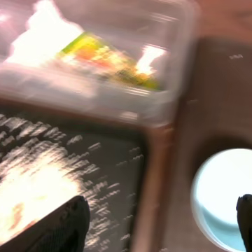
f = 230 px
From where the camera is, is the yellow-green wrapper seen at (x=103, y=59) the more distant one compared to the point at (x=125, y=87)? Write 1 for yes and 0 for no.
1
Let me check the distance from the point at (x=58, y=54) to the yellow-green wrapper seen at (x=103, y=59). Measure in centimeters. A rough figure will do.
6 cm
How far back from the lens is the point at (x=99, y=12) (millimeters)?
376 mm
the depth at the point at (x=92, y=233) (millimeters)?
294 mm
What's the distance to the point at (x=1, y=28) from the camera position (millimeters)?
386 mm
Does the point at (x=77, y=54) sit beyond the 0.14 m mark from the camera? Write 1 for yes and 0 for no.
1
